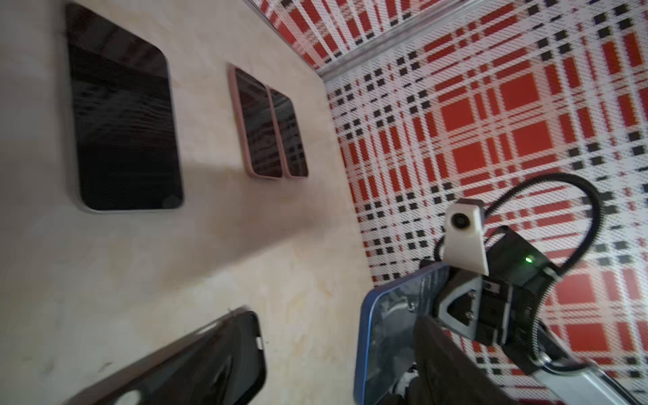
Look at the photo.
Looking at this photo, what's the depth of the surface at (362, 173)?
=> 727 mm
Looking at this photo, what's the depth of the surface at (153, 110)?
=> 198 mm
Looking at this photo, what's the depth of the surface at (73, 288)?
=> 139 mm
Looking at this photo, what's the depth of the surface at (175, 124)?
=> 213 mm
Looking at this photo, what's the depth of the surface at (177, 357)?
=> 177 mm
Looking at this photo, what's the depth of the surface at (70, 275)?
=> 139 mm
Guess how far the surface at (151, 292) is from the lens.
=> 174 mm
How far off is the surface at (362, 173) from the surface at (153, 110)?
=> 589 mm
